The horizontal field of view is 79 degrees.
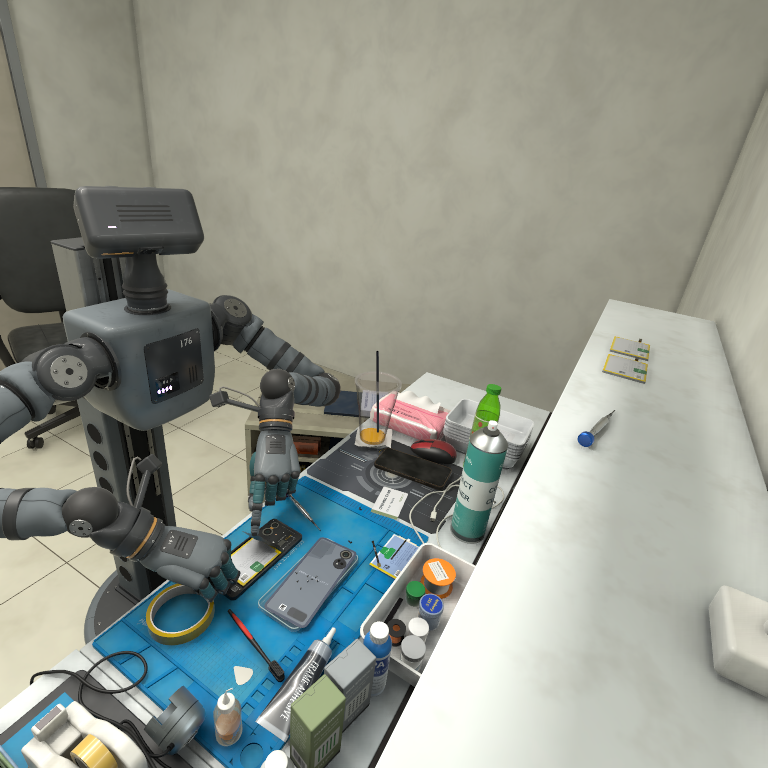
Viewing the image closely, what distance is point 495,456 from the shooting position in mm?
771

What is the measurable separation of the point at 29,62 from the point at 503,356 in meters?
2.87

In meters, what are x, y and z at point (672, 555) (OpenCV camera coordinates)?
(0.243, 0.144, 0.390)

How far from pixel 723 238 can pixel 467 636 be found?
5.067 ft

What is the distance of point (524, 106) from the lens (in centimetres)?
193.4

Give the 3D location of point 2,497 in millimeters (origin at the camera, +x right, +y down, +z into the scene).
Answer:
(-465, 138, 565)

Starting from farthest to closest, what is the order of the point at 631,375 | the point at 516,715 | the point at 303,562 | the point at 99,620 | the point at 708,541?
1. the point at 99,620
2. the point at 303,562
3. the point at 631,375
4. the point at 708,541
5. the point at 516,715

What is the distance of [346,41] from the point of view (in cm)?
219.7

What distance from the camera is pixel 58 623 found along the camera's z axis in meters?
1.42

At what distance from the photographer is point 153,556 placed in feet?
2.02

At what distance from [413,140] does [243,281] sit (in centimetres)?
146.5

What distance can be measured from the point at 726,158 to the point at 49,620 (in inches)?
108.36

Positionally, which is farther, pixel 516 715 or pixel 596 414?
pixel 596 414

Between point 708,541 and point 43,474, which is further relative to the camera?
point 43,474

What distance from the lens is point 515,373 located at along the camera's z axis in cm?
237.1

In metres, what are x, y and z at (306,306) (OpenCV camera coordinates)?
(-0.483, -0.483, 2.893)

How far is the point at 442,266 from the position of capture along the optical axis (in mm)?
2360

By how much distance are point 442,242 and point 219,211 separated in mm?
1546

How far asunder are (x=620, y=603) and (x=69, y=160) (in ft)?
11.17

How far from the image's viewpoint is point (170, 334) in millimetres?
868

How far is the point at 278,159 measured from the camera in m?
2.61

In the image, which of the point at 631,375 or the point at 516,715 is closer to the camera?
the point at 516,715

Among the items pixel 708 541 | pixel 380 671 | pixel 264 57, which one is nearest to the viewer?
pixel 708 541
